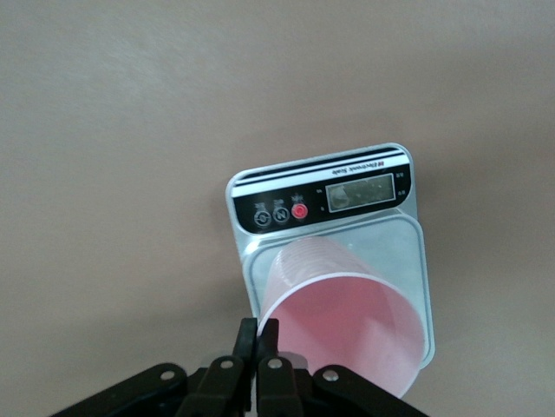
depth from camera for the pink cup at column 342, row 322 About 21.8 cm.
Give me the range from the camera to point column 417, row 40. About 25.7 cm.
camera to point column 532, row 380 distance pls About 35.3 cm.
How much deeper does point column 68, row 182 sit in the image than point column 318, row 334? About 3.7 cm.
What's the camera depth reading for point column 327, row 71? About 25.5 cm.
